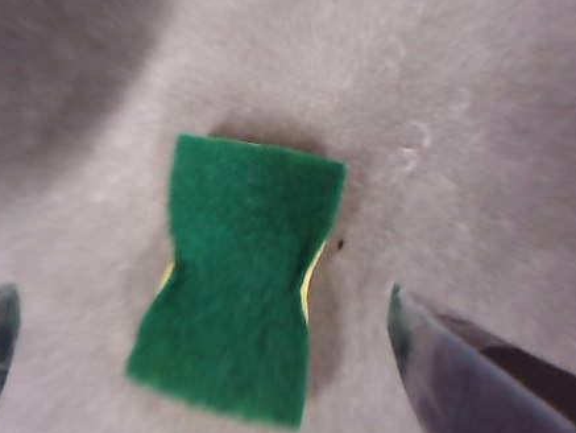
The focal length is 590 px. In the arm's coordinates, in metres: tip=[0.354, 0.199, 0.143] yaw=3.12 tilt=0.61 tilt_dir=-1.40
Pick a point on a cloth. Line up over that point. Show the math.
Cloth: at (241, 280)
Going straight down, the gripper lands at: (236, 309)
Offset right in the image: about 0.003 m
Offset up in the image: about 0.010 m
Image right, in the arm's axes = (cos(yaw), sin(yaw)) = (cos(3.12), sin(3.12)) = (-1.000, 0.022)
Image up, in the arm's axes = (-sin(yaw), cos(yaw)) = (-0.022, -1.000)
Move = offset right * image right + offset up * image up = 0.003 * (-1.000, 0.022) + 0.010 * (-0.022, -1.000) = (-0.003, -0.010) m
Goal = tip + move = (0.354, 0.199) + (-0.003, -0.010) = (0.351, 0.189) m
Length of the move = sqrt((-0.003)^2 + (-0.010)^2) = 0.010 m
Lined up before moving (within 0.02 m)? 0.010 < 0.02, so yes
